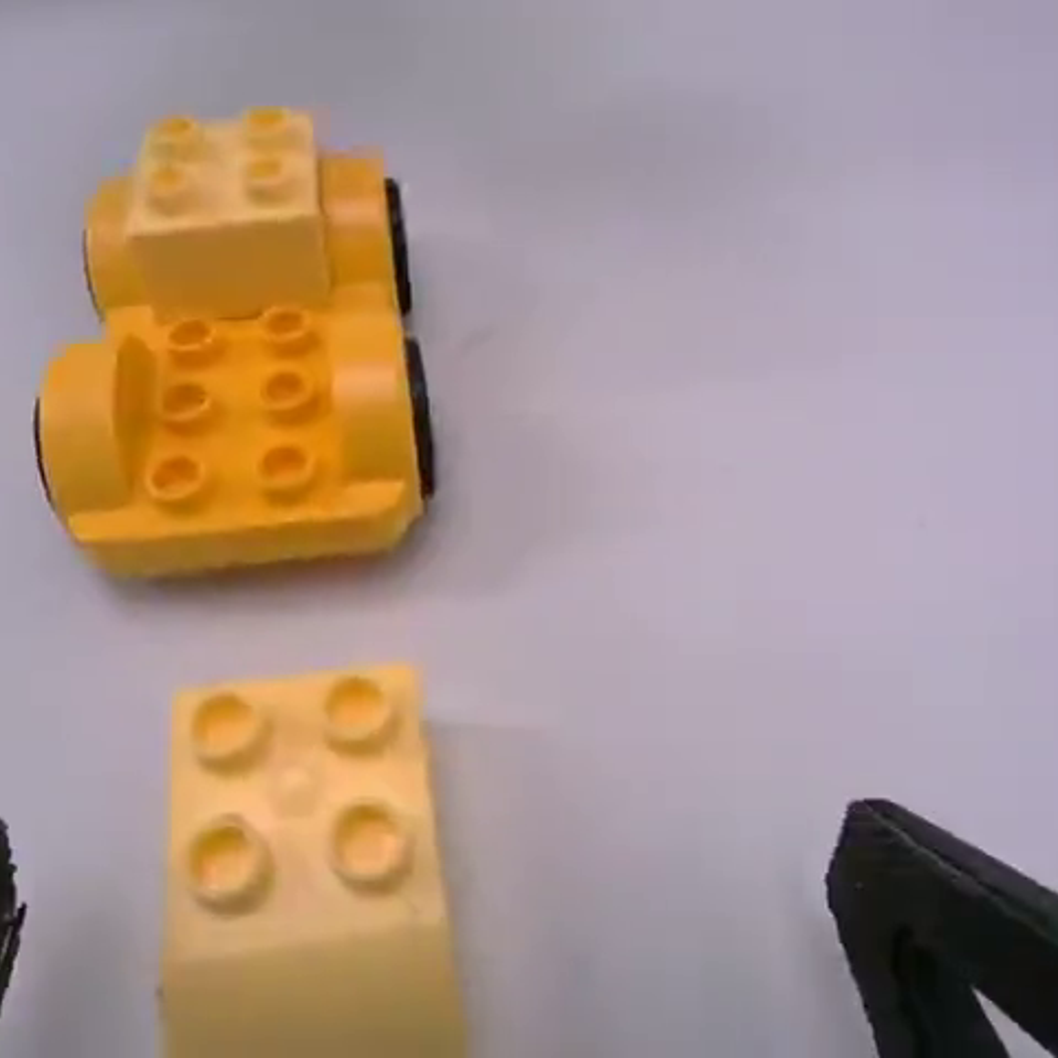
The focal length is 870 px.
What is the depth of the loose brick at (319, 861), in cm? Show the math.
Real size ≈ 3.1 cm
Edge pixels: (168, 861), (441, 861)
Size in pixels = 441 − 168 = 273 px
Depth = focal length × real size / size in pixels = 870 × 3.1 / 273 = 9.9 cm
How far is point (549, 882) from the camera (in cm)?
11.4
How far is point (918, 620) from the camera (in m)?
0.134
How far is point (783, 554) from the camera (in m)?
0.143
